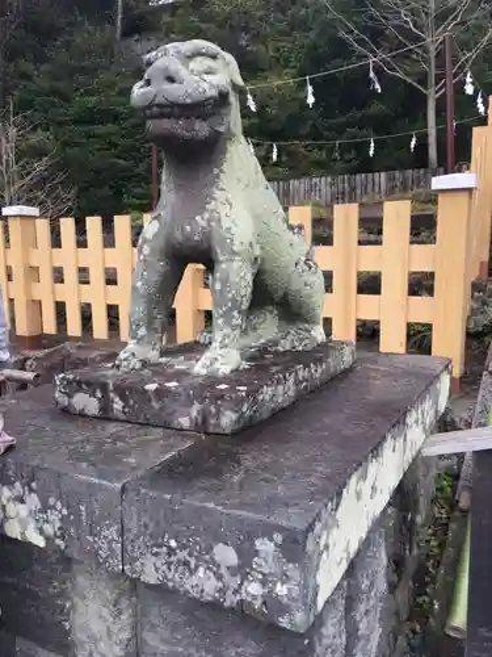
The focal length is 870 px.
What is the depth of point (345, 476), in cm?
182.8
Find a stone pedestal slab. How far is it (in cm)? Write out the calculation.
Pixel: (284, 494)
Endpoints: (144, 581), (449, 381)
Span in pixels = sqrt((449 - 144)**2 + (581 - 381)**2) = 365 px
Real span ~ 75.5 cm
Depth = focal length * real span / span in pixels = 870 * 75.5 / 365 = 180.0 cm
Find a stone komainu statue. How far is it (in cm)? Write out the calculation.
Pixel: (217, 220)
Endpoints: (177, 44), (240, 364)
Span in pixels = sqrt((240 - 177)**2 + (364 - 44)**2) = 326 px
Real span ~ 81.4 cm
Depth = focal length * real span / span in pixels = 870 * 81.4 / 326 = 217.2 cm
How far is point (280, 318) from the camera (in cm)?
243.2
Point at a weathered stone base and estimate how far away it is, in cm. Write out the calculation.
Pixel: (202, 394)
Endpoints: (58, 402), (352, 363)
Span in pixels = sqrt((352 - 58)**2 + (402 - 363)**2) = 297 px
Real span ~ 70.6 cm
Depth = focal length * real span / span in pixels = 870 * 70.6 / 297 = 206.8 cm
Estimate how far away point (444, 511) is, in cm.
274.8
